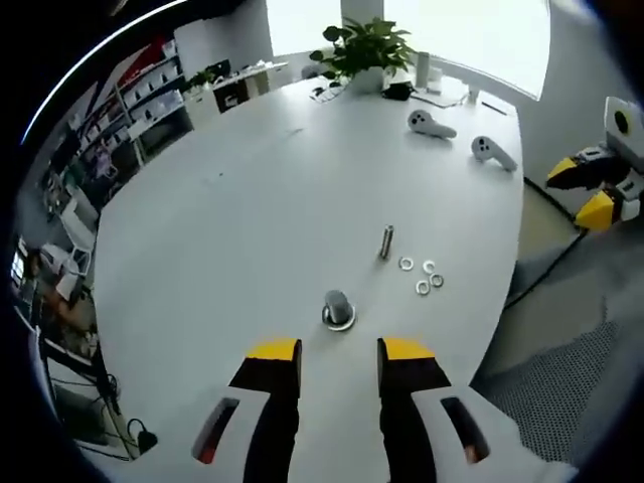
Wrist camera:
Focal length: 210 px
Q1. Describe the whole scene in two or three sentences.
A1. A wide-angle view shows a large white table with some small metal hardware on it, including a bolt and several rings, and two yellow-tipped gripper fingers reaching in from the bottom. A leafy green potted plant and two white handheld controllers sit farther back on the table. Bright windows, shelves and desks are visible in the room around it.

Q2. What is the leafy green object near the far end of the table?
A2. It is a potted plant.

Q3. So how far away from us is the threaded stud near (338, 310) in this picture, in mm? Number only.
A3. 208

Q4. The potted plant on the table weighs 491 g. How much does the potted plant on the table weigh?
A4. The potted plant weighs 491 g.

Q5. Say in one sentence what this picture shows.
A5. The picture shows a gripper with yellow-tipped fingers over a white table holding small metal parts, with a plant and white controllers farther away.

